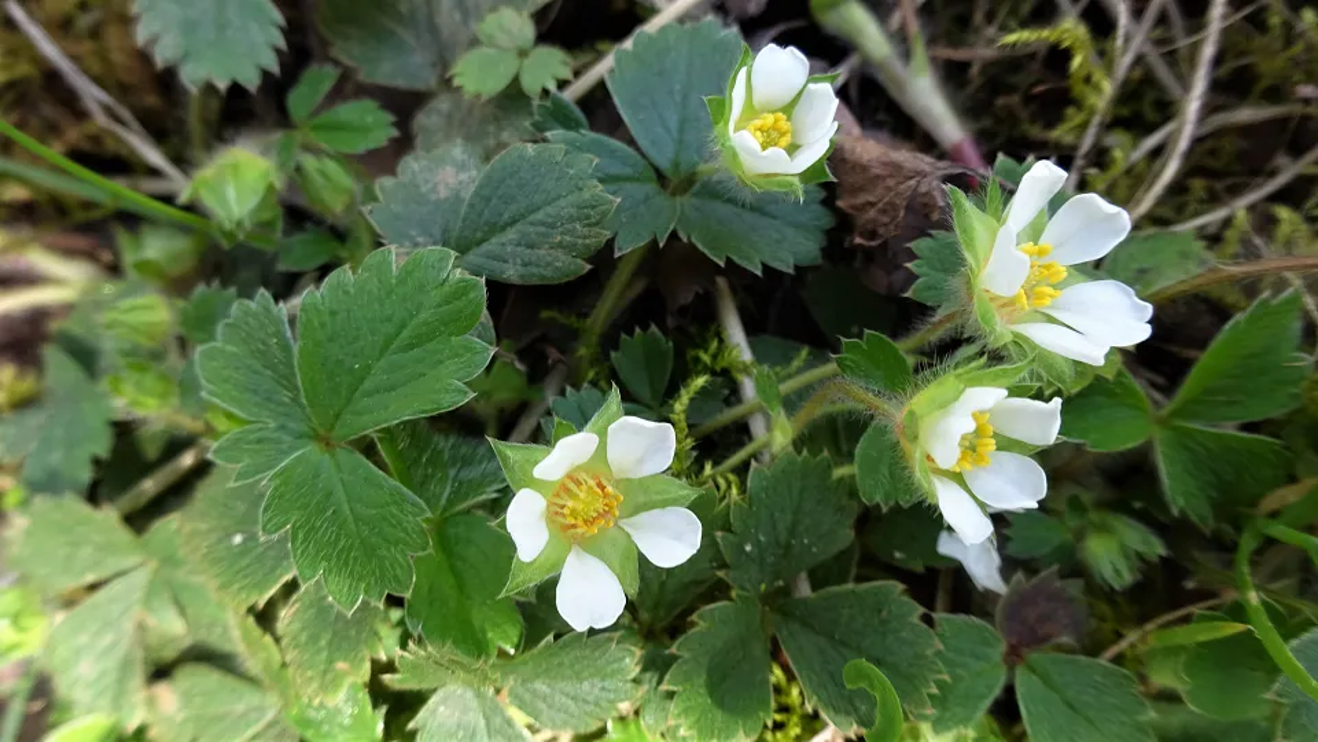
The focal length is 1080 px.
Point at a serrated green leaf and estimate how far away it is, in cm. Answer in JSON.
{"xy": [856, 638], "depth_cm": 7.4}
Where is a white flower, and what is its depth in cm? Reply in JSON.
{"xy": [597, 513], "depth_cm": 6.6}
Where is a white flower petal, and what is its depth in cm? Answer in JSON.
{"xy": [1104, 312], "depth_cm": 6.8}
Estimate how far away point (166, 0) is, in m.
0.091
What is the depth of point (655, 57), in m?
0.082
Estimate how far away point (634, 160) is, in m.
0.080
